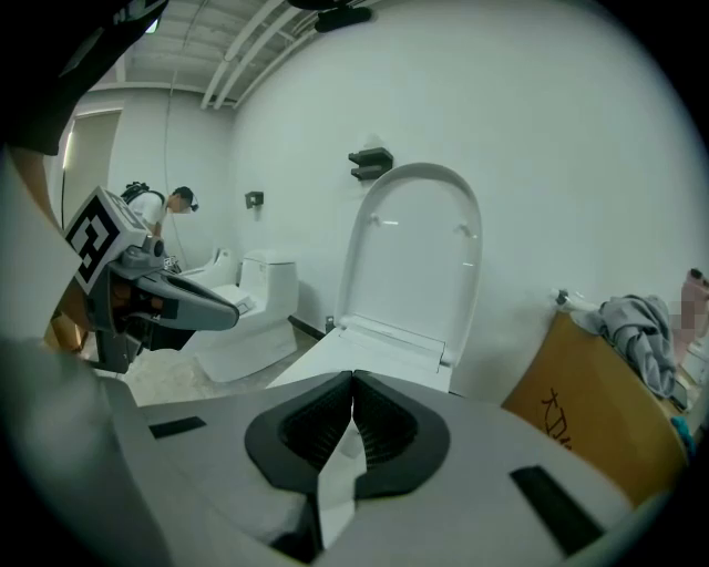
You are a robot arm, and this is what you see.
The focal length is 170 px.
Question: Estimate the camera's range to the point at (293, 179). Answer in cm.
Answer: about 96 cm

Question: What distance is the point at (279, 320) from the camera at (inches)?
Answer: about 34 in

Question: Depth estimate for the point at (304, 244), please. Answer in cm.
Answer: about 103 cm

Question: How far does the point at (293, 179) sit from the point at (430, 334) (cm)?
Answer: about 118 cm

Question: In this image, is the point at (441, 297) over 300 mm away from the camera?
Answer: yes

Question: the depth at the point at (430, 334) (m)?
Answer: about 0.45 m

